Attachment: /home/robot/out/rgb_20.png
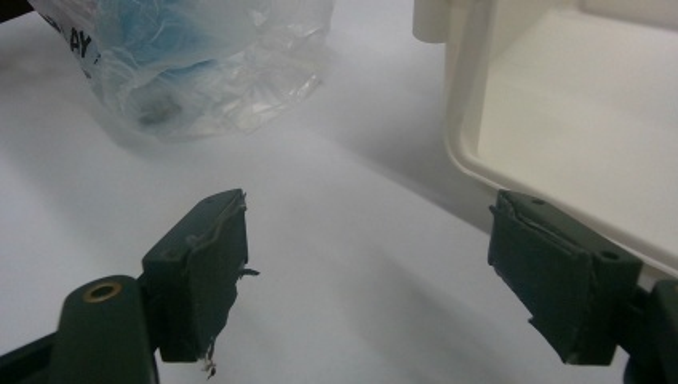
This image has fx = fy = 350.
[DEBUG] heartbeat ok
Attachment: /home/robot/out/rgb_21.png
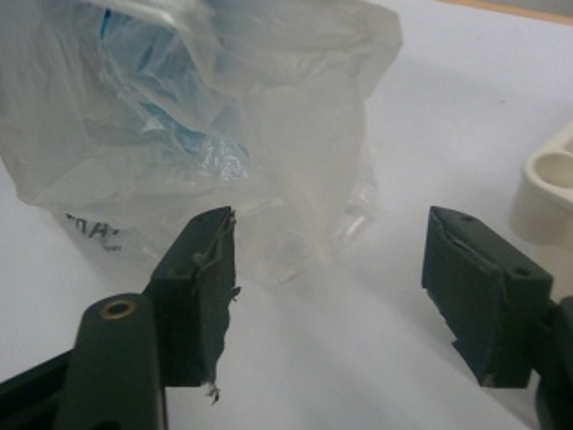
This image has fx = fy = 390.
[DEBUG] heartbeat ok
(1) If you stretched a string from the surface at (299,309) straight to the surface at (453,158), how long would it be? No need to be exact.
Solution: 14 cm
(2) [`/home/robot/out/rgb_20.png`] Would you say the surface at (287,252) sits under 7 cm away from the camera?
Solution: no
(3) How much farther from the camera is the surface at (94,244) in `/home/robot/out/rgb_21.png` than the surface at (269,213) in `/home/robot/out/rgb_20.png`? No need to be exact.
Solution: 8 cm
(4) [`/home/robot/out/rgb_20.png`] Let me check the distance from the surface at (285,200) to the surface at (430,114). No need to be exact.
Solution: 10 cm
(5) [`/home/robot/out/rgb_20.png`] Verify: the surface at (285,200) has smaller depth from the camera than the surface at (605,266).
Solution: no
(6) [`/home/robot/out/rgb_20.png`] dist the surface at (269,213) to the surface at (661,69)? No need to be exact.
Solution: 24 cm
